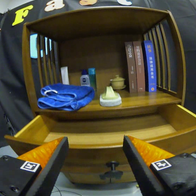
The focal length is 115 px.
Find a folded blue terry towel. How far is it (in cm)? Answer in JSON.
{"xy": [65, 96], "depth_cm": 38.9}
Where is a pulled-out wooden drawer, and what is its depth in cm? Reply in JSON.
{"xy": [110, 137], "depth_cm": 36.1}
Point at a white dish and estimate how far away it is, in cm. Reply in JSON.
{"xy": [110, 97], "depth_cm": 36.8}
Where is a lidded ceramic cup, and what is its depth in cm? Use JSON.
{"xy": [118, 82], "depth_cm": 57.2}
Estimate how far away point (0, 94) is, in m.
0.966
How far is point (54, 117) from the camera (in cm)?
47.0
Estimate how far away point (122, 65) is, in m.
0.639
